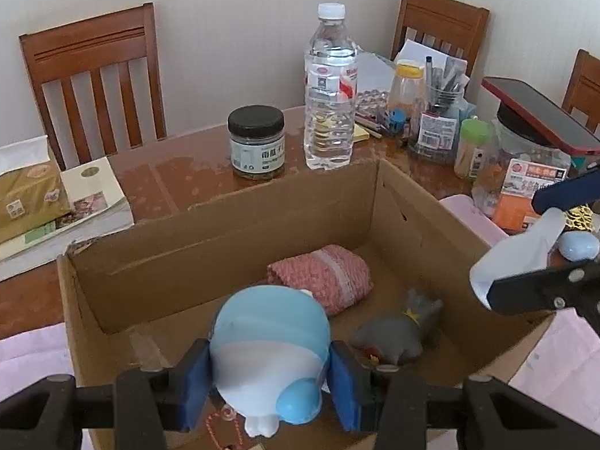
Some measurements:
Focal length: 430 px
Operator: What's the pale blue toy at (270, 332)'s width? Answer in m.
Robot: approximately 0.036 m
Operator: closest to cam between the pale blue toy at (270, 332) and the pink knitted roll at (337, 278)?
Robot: the pale blue toy
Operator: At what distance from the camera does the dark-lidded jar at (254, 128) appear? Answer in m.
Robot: approximately 0.500 m
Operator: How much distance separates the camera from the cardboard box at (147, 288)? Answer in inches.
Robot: approximately 13.9 in
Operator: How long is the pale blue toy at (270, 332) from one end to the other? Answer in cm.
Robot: approximately 5.0 cm
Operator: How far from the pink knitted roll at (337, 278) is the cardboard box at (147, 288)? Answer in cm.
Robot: approximately 16.5 cm
